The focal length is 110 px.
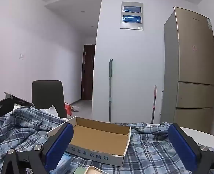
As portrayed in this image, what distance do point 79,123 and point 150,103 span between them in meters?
1.16

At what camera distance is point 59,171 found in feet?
0.54

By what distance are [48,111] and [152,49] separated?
1.38 meters

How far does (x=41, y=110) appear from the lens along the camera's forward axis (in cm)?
45.2

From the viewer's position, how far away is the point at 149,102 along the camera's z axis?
1.39 metres

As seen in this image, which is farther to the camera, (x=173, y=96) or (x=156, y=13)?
(x=156, y=13)

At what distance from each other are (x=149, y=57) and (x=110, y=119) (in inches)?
37.99

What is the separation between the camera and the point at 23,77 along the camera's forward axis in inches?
61.62

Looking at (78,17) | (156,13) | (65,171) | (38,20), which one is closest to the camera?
(65,171)

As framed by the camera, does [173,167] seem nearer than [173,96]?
Yes

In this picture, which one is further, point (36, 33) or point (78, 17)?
point (78, 17)

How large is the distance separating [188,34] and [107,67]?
1051mm

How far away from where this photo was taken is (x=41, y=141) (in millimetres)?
304

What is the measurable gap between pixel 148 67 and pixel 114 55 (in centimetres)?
46.0

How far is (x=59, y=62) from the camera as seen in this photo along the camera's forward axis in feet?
8.83

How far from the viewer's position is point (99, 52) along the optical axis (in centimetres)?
147.1

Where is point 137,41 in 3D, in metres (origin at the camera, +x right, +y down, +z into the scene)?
(0.388, -0.610, 1.375)

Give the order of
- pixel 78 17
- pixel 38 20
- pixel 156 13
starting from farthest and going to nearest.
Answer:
1. pixel 78 17
2. pixel 38 20
3. pixel 156 13

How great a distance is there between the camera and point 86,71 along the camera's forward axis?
4240 mm

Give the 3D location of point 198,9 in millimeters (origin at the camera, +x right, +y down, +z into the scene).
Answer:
(1532, -1403, 1112)

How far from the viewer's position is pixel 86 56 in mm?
4214

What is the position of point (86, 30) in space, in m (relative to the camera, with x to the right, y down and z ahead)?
(-0.709, -1.884, 3.392)

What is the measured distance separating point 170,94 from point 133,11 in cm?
125.7
